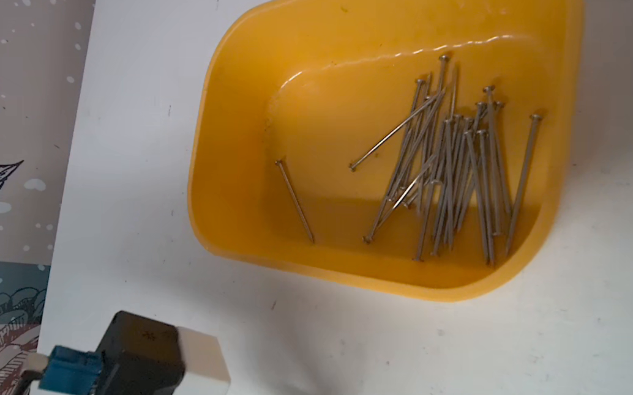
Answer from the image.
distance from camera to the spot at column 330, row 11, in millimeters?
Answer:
278 mm.
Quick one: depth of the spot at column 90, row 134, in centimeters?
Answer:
56.6 cm.
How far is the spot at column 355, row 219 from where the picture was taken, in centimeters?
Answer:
29.2 cm.
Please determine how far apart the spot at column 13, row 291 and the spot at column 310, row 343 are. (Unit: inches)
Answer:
21.1 in.
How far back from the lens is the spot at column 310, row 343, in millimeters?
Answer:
296 mm.
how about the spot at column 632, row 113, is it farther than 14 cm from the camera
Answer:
Yep.
